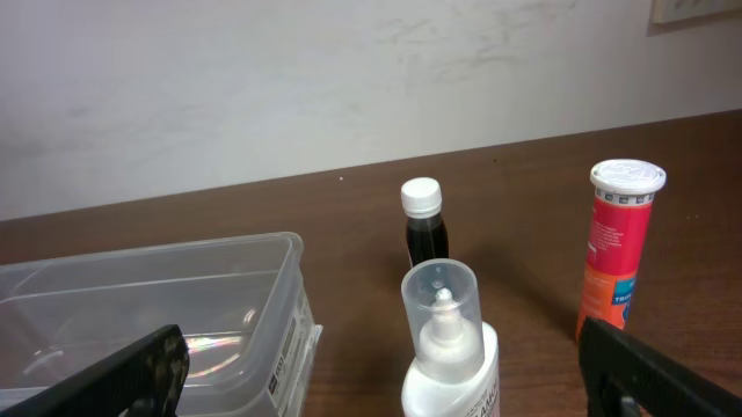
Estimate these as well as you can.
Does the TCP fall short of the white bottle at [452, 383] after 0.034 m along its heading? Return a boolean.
true

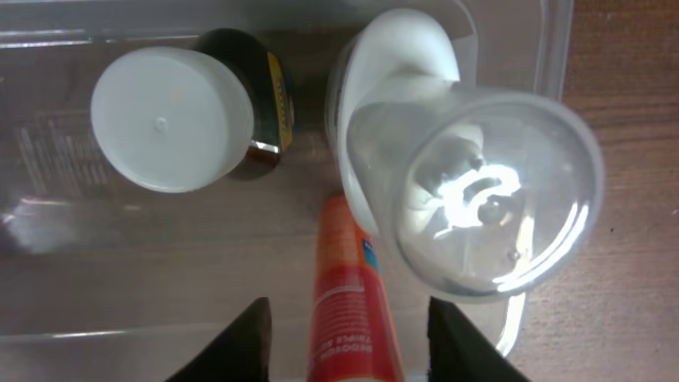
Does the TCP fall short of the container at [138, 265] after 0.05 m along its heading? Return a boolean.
true

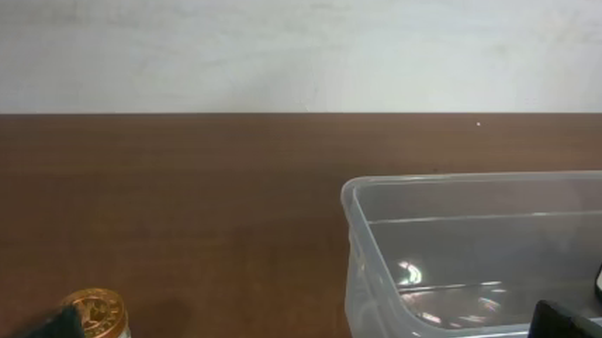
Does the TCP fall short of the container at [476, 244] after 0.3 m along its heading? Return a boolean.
false

